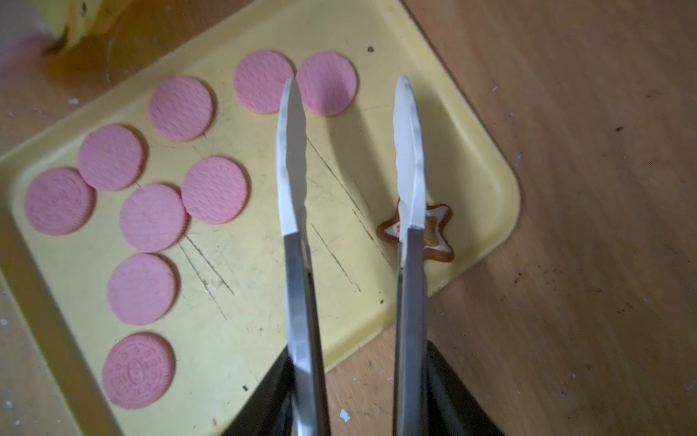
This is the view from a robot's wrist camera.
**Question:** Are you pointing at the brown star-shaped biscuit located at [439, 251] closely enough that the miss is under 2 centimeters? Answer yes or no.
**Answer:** No.

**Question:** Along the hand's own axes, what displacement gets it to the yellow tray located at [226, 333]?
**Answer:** 0.085 meters to the left, 0.049 meters down, 0.049 meters forward.

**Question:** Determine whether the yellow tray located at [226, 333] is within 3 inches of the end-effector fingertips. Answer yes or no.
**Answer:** No.

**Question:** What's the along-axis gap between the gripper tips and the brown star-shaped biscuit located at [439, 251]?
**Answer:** About 0.070 meters.

